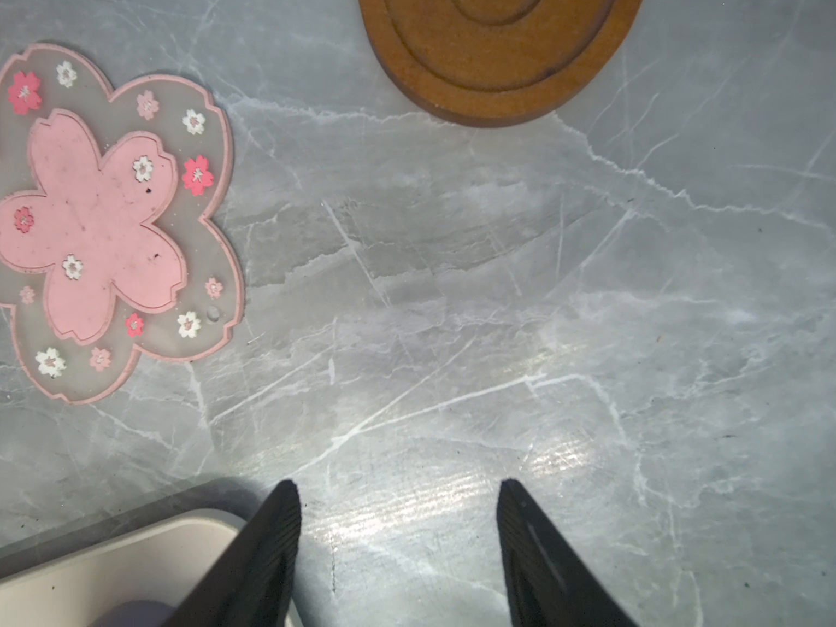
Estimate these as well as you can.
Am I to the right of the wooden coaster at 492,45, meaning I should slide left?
no

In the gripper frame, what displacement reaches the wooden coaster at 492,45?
right 39 mm, up 102 mm, forward 106 mm

